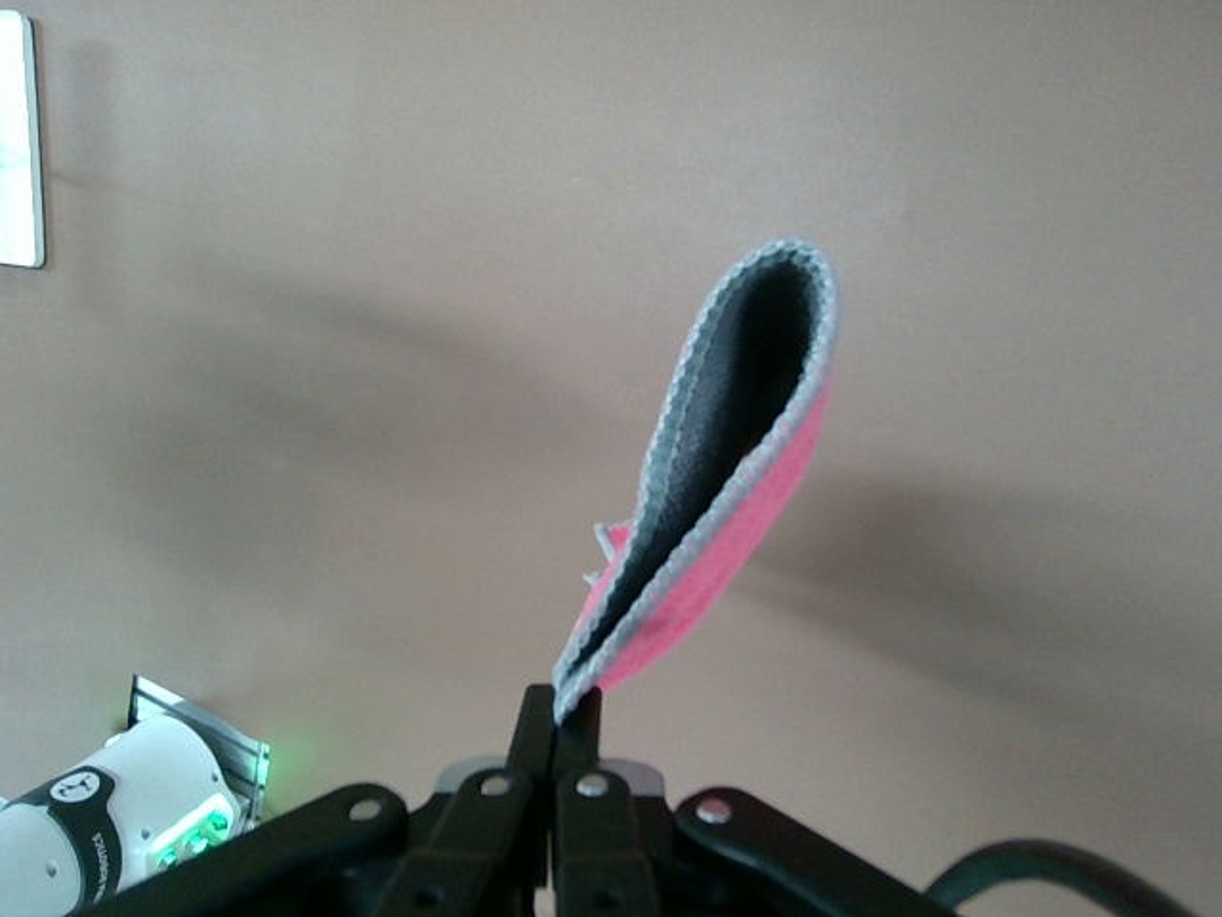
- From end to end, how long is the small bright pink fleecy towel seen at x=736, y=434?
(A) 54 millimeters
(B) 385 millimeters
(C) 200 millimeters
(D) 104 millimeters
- (D) 104 millimeters
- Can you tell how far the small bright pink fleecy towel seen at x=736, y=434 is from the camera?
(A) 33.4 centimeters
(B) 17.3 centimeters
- (B) 17.3 centimeters
